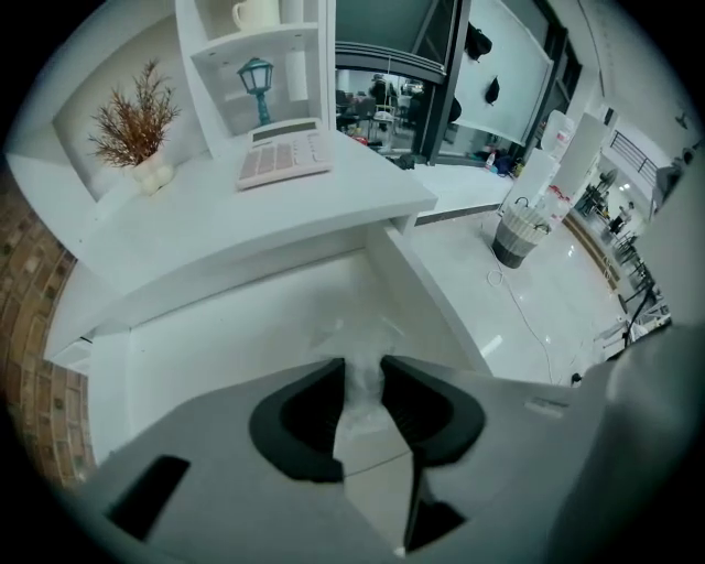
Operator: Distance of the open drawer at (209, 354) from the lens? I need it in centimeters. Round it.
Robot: 18
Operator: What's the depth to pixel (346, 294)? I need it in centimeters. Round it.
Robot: 24
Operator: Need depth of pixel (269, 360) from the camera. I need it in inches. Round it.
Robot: 7
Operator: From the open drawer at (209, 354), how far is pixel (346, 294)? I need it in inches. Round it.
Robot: 9
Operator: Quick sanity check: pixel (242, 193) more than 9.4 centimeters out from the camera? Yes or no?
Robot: yes
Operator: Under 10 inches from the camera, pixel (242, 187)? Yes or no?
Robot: yes
